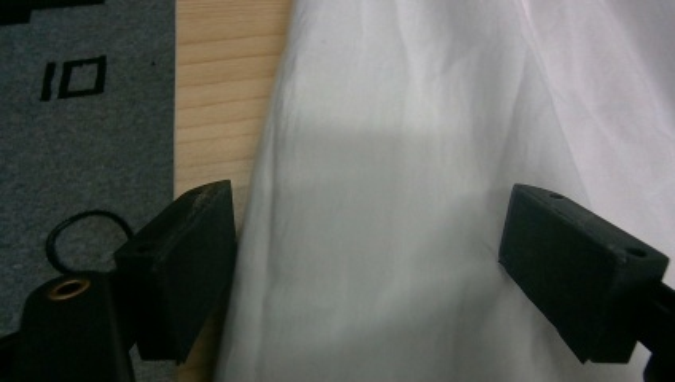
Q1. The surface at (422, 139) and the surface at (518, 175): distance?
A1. That's roughly 3.4 centimetres.

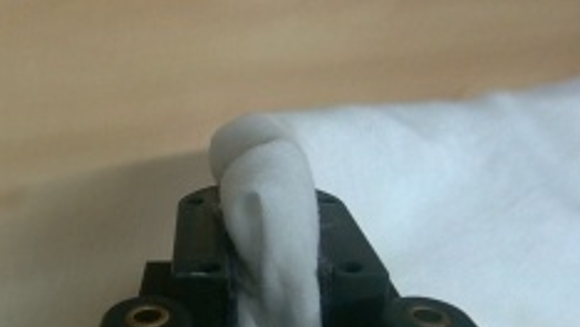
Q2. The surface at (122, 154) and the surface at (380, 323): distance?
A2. That's roughly 10.2 centimetres.

